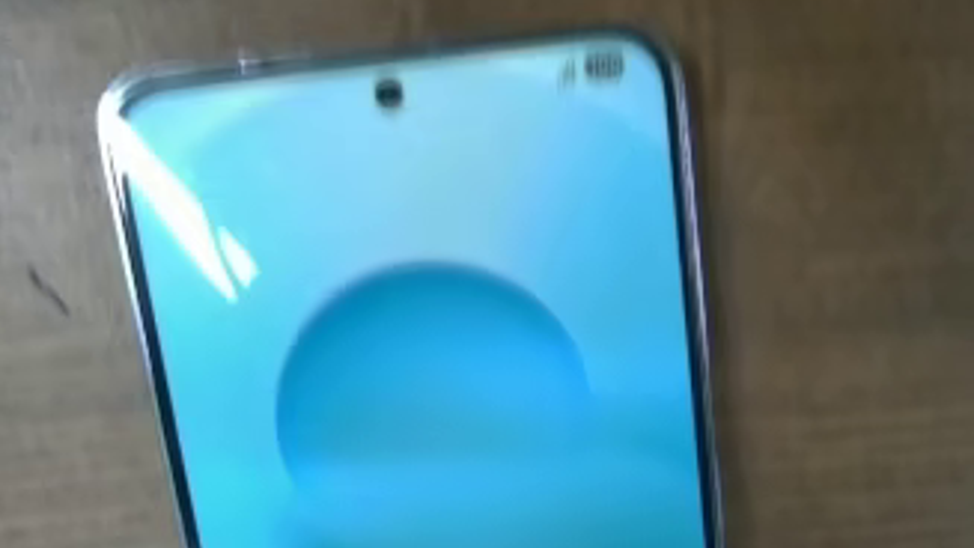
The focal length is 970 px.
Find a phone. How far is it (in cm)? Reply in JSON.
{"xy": [409, 212], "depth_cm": 12.4}
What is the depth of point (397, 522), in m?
0.133
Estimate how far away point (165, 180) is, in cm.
12.2
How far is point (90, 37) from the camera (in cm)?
12.0
